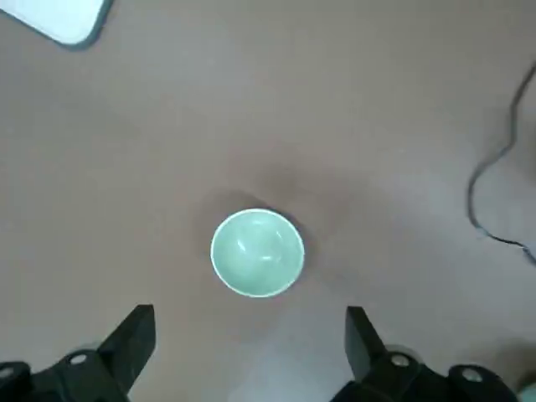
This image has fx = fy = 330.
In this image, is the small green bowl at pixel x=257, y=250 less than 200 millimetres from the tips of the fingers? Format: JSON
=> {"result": false}
